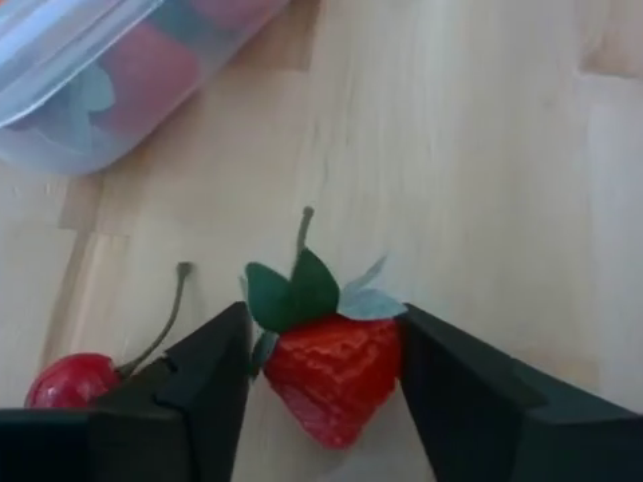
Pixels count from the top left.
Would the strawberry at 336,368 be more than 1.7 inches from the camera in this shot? yes
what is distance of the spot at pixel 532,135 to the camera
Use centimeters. 14.8 centimeters
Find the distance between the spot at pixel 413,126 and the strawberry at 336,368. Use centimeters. 8.6 centimeters
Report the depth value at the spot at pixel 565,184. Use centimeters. 14.3 centimeters
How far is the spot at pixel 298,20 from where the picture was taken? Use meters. 0.155 meters
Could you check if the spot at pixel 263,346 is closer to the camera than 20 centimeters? yes
